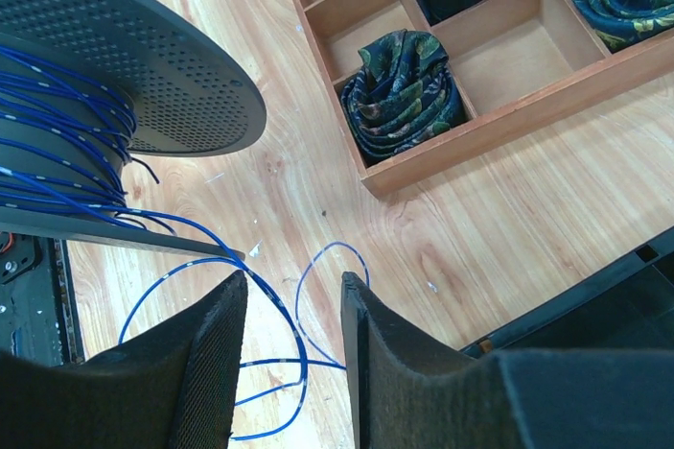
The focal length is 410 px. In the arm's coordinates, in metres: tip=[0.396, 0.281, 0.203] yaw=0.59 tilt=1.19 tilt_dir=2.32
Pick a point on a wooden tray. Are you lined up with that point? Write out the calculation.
Wooden tray: pixel (537, 69)
Where the gripper would land, going straight down: (393, 319)
Gap right in the image ~ 0.122 m
Gap up in the image ~ 0.183 m
Image right, in the arm's axes = (cos(yaw), sin(yaw)) = (cos(0.59), sin(0.59)) = (0.831, 0.556)
Image up, in the arm's axes = (-sin(yaw), cos(yaw)) = (-0.556, 0.831)
Move = gap right * image right + gap up * image up = 0.122 * (0.831, 0.556) + 0.183 * (-0.556, 0.831) = (0.000, 0.220) m
New position = tip + move = (0.396, 0.281) + (0.000, 0.220) = (0.396, 0.501) m
Length of the move = sqrt(0.000**2 + 0.220**2) = 0.220 m
Lined up (within 0.02 m)? 0.220 >= 0.02, so no
